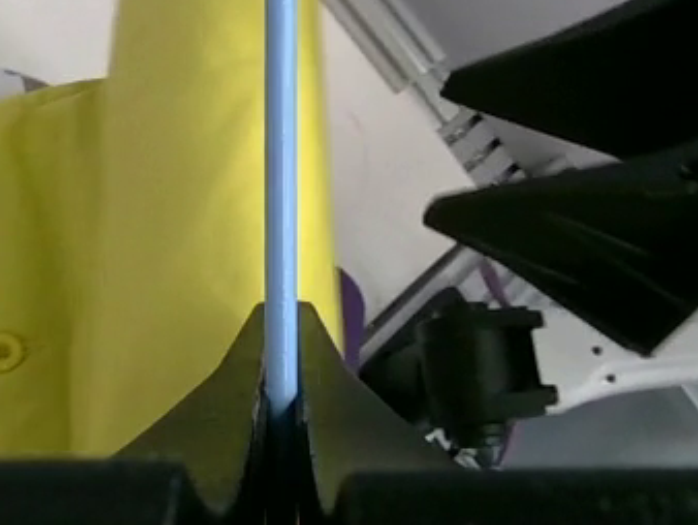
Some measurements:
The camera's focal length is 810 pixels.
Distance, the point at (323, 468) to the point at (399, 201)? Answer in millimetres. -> 611mm
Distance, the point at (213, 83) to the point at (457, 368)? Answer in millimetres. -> 324mm
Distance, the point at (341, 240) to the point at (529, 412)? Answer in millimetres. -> 217mm
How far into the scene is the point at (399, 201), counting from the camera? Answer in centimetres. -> 68.4cm
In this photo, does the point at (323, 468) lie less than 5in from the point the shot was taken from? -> Yep
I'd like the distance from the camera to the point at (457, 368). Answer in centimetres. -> 49.8cm
